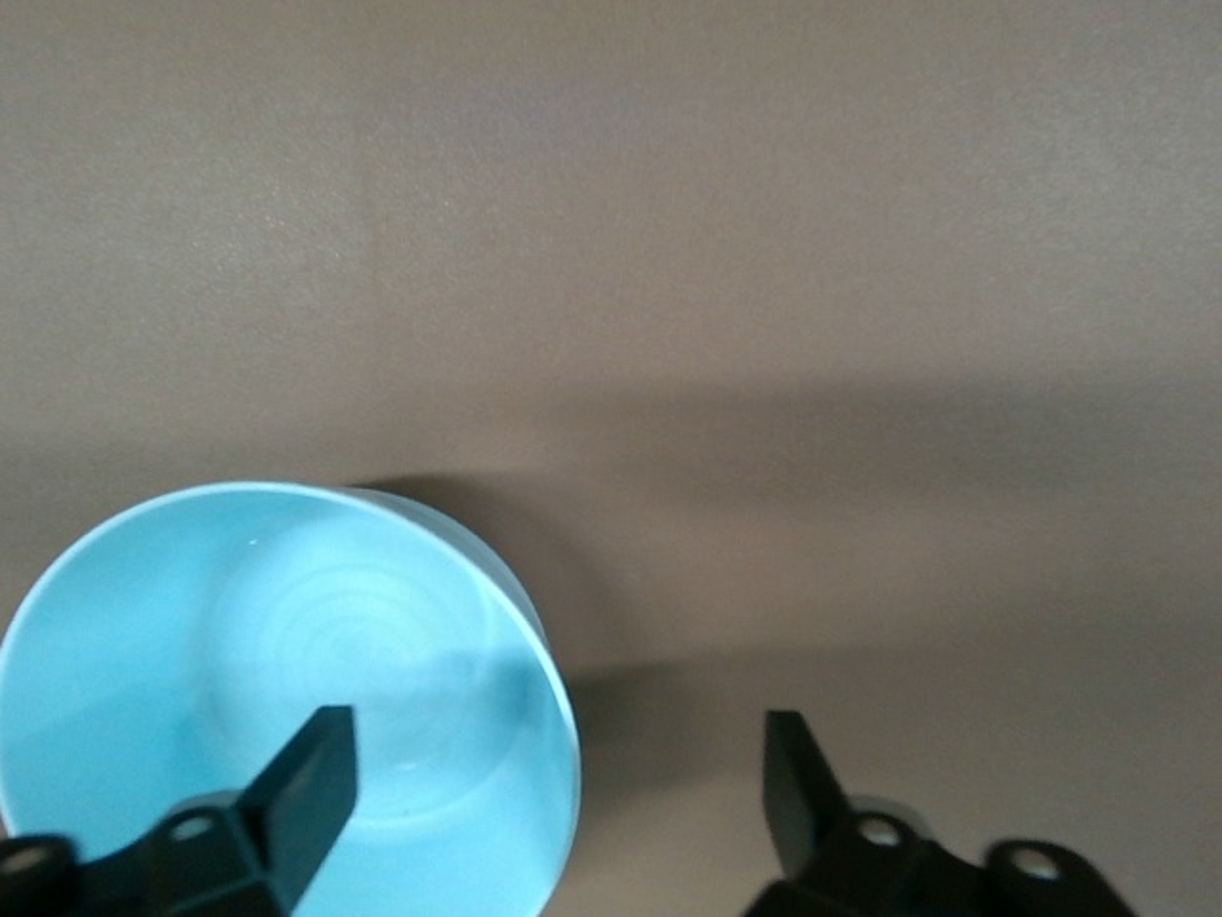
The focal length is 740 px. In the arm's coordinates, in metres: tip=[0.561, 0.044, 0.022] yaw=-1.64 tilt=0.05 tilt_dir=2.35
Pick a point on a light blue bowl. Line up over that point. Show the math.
Light blue bowl: at (226, 610)
Where the gripper would land: (567, 730)
Gap right in the image ≈ -0.088 m
Gap up in the image ≈ 0.020 m
Image right, in the arm's axes = (cos(yaw), sin(yaw)) = (cos(-1.64), sin(-1.64)) = (-0.069, -0.998)
Image up, in the arm's axes = (-sin(yaw), cos(yaw)) = (0.998, -0.069)
Move = gap right · image right + gap up · image up = -0.088 · (-0.069, -0.998) + 0.020 · (0.998, -0.069) = (0.026, 0.086) m
Target = tip + move = (0.561, 0.044) + (0.026, 0.086) = (0.587, 0.130) m
Distance to move = √(0.026² + 0.086²) = 0.090 m
Lined up already (within 0.02 m)? 0.090 ≥ 0.02, so no
